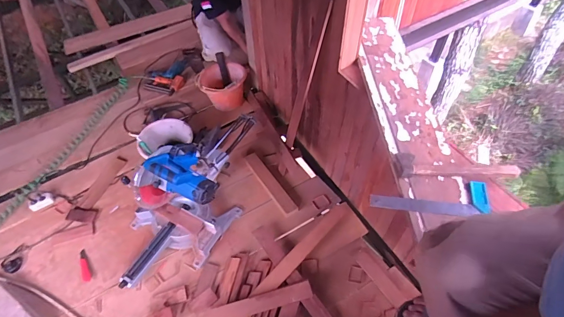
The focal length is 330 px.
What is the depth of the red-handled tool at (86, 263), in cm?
157.8
